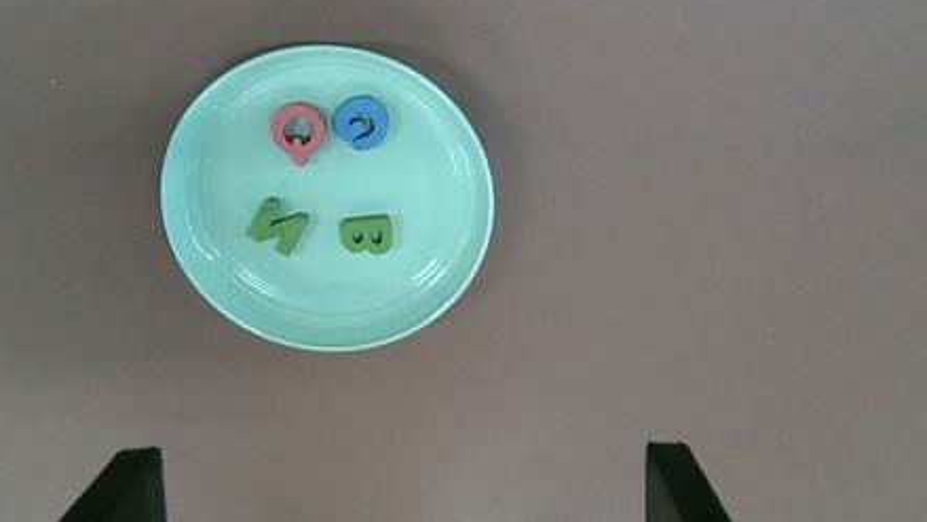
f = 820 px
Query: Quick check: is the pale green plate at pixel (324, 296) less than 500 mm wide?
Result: yep
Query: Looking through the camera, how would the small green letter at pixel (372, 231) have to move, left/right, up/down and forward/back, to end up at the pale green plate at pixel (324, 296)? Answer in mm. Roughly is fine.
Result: left 33, down 43 and forward 13
